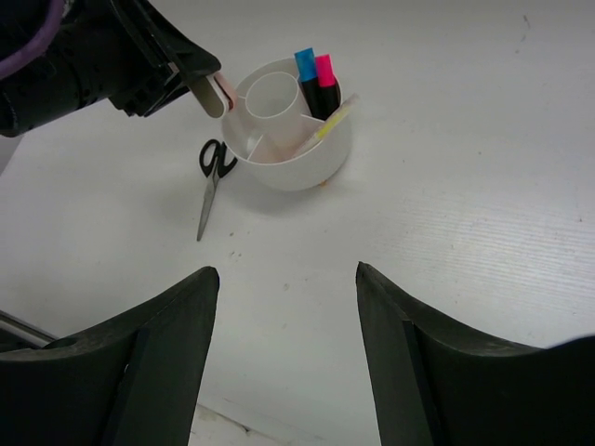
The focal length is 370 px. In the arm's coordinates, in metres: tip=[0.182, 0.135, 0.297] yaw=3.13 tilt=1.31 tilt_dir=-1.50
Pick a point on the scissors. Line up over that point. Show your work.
Scissors: pixel (214, 169)
Going straight down, the gripper lands at: (373, 344)
Error right in the picture: about -0.203 m
Error up in the picture: about 0.249 m
Picture right, in the arm's axes = (cos(yaw), sin(yaw)) = (cos(3.13), sin(3.13)) = (-1.000, 0.012)
Picture up, in the arm's axes = (-sin(yaw), cos(yaw)) = (-0.012, -1.000)
Move = error right * picture right + error up * picture up = -0.203 * (-1.000, 0.012) + 0.249 * (-0.012, -1.000) = (0.200, -0.251) m
Target = tip + move = (0.182, 0.135) + (0.200, -0.251) = (0.382, -0.116) m
Distance to move = sqrt(0.200^2 + (-0.251)^2) = 0.321 m
Already lined up (within 0.02 m)? 0.321 >= 0.02, so no
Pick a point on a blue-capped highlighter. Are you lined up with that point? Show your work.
Blue-capped highlighter: pixel (304, 58)
Going straight down, the gripper lands at: (373, 344)
Error right in the picture: about -0.034 m
Error up in the picture: about 0.301 m
Picture right, in the arm's axes = (cos(yaw), sin(yaw)) = (cos(3.13), sin(3.13)) = (-1.000, 0.012)
Picture up, in the arm's axes = (-sin(yaw), cos(yaw)) = (-0.012, -1.000)
Move = error right * picture right + error up * picture up = -0.034 * (-1.000, 0.012) + 0.301 * (-0.012, -1.000) = (0.030, -0.301) m
Target = tip + move = (0.182, 0.135) + (0.030, -0.301) = (0.212, -0.166) m
Distance to move = sqrt(0.030^2 + (-0.301)^2) = 0.302 m
Lined up (within 0.02 m)? 0.302 >= 0.02, so no
